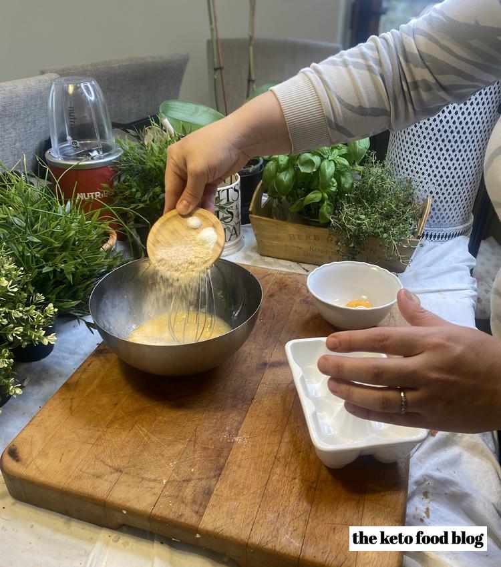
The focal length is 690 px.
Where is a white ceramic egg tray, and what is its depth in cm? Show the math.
Location: (336, 419)
Opposite edges: (285, 345), (388, 461)
Span in the image = sqrt((388 - 285)^2 + (461 - 345)^2) = 155 px
Real span ≈ 16.4 cm
Distance from the camera = focal length * real span / span in the image = 690 * 16.4 / 155 = 73.0 cm
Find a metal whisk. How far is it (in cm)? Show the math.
Location: (194, 311)
Opposite edges: (183, 343), (206, 270)
Span in the image = sqrt((206 - 183)^2 + (343 - 270)^2) = 77 px
Real span ≈ 10.0 cm
Distance from the camera = focal length * real span / span in the image = 690 * 10.0 / 77 = 89.6 cm
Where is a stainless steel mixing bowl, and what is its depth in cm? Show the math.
Location: (147, 302)
Opposite edges: (92, 317), (256, 317)
Span in the image = 256 - 92 = 164 px
Real span ≈ 20.7 cm
Distance from the camera = focal length * real span / span in the image = 690 * 20.7 / 164 = 87.1 cm
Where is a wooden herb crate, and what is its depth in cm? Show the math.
Location: (320, 239)
Opposite edges: (253, 229), (413, 251)
Span in the image = sqrt((413 - 253)^2 + (251 - 229)^2) = 162 px
Real span ≈ 24.2 cm
Distance from the camera = focal length * real span / span in the image = 690 * 24.2 / 162 = 103.1 cm
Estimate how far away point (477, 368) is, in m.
0.596
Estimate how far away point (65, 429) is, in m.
0.739
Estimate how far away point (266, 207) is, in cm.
108.0
